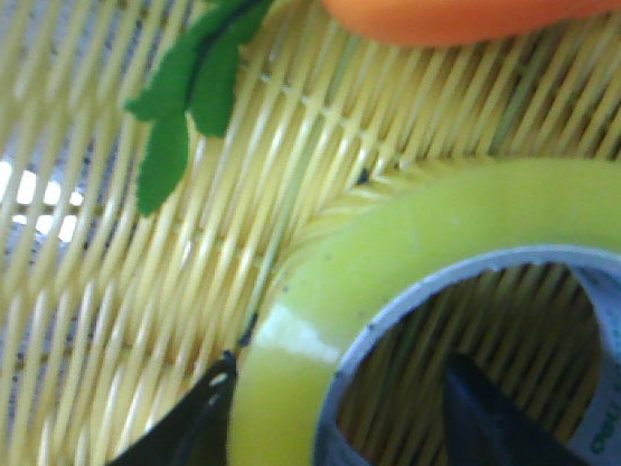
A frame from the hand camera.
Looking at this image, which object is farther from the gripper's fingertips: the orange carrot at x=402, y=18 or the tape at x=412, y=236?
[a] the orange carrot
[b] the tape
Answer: a
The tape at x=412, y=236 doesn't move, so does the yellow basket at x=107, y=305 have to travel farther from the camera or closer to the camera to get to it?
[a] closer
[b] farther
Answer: a
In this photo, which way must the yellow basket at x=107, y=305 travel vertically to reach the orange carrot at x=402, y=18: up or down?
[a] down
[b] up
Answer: b
